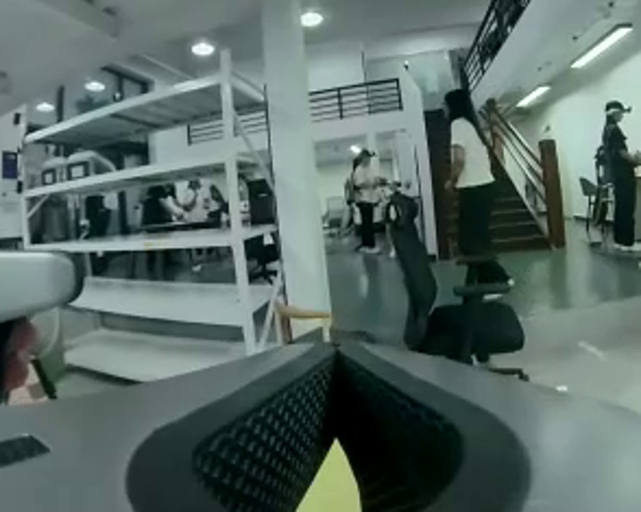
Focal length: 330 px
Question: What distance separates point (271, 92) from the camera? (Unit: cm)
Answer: Around 182.0 cm.

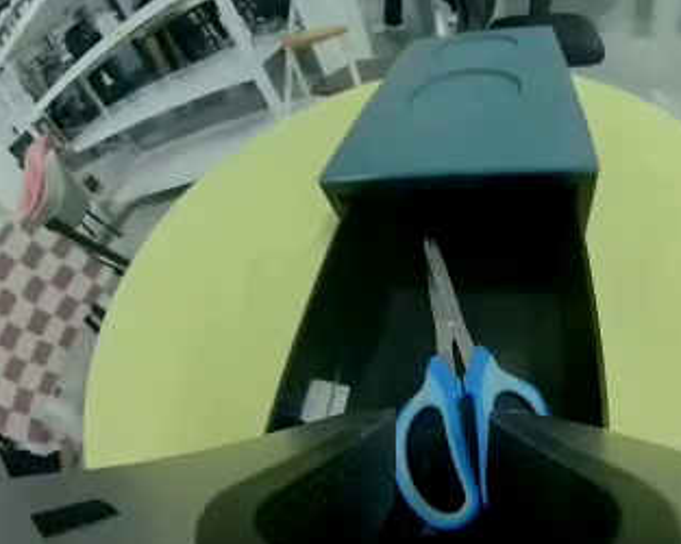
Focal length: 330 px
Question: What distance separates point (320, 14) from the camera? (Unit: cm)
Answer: Around 127.5 cm.

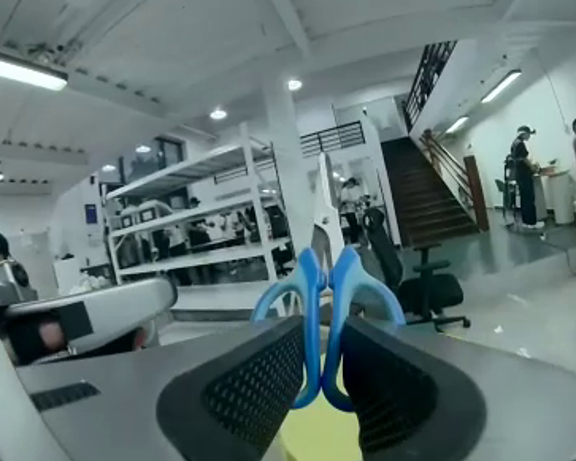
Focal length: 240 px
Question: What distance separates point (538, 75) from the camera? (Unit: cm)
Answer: Around 170.0 cm.

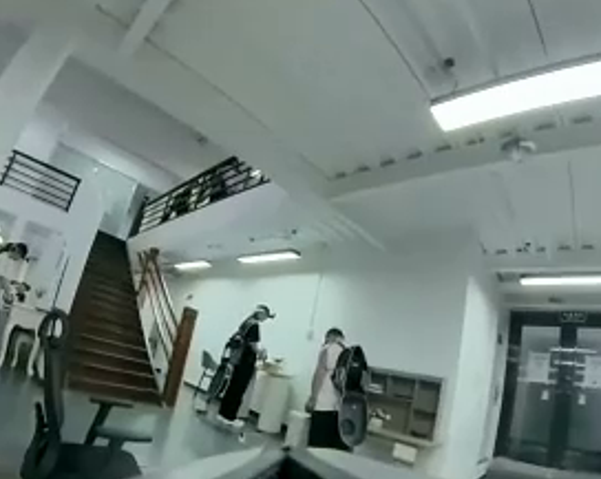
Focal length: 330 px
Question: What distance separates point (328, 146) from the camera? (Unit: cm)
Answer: Around 257.1 cm.

